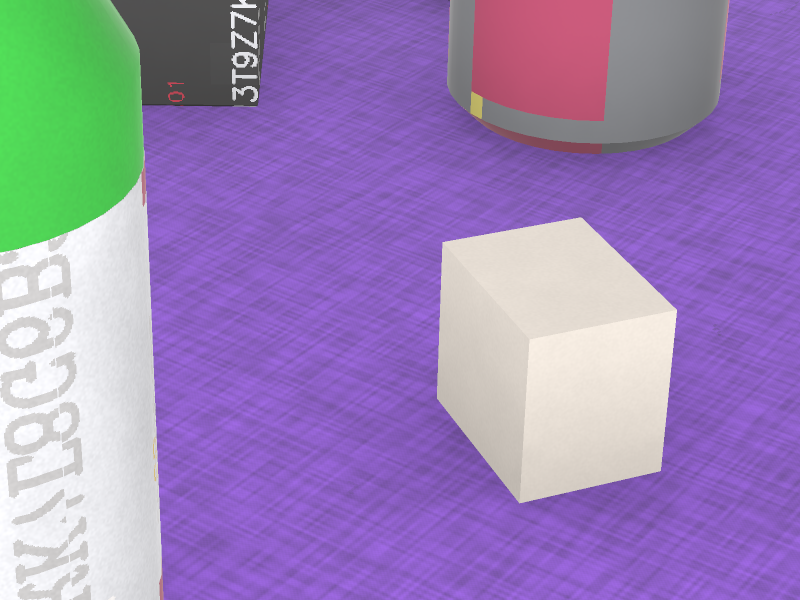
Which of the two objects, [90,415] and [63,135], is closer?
[63,135]

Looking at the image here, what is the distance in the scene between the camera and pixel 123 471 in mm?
341

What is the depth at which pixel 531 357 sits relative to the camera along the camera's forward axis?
1.368ft

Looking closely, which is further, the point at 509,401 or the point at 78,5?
the point at 509,401

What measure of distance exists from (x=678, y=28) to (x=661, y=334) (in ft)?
0.51

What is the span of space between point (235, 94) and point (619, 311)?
0.665 ft

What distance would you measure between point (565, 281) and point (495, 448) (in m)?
0.04

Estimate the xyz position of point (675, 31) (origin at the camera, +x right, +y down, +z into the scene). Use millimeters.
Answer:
(73, -71, 559)

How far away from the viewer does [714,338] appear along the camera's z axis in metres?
0.49

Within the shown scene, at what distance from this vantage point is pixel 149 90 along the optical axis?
59.5 centimetres

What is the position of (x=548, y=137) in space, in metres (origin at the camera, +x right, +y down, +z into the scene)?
(0.040, -0.044, 0.570)

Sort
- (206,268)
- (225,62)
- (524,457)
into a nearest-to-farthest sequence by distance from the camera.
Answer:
(524,457), (206,268), (225,62)

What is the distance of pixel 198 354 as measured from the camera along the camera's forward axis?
0.48 meters

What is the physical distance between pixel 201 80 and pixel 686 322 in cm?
16.9

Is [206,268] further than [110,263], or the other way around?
[206,268]

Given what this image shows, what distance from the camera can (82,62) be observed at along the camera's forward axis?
307 mm

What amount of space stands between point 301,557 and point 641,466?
76 millimetres

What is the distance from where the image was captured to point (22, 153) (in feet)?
0.98

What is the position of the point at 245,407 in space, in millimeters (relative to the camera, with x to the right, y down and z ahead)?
(-34, 24, 463)

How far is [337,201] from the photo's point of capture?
1.803 feet

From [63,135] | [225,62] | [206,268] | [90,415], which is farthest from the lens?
[225,62]

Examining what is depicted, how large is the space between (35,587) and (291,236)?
0.21m

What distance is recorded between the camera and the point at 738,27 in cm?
65.7
